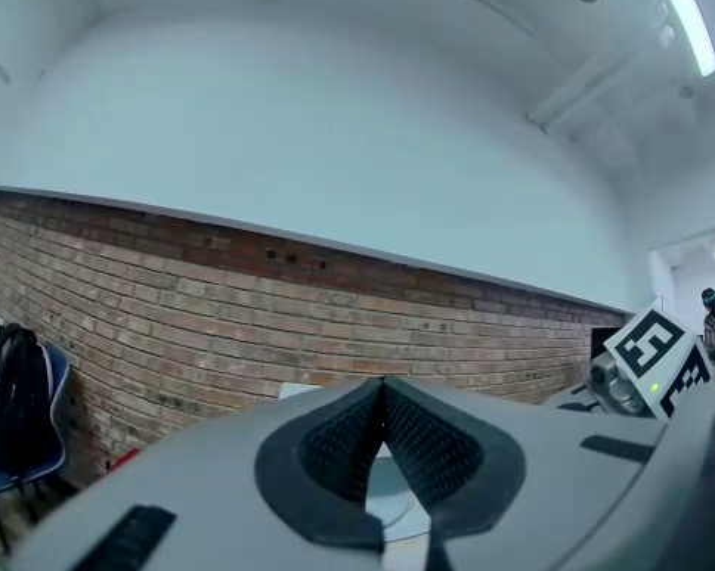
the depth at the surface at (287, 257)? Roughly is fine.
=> 32 in
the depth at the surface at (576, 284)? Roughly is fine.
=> 42 in
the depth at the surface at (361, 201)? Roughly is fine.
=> 30 in
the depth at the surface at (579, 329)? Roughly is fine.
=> 47 in
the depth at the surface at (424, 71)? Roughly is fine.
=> 39 in
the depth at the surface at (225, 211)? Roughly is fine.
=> 26 in
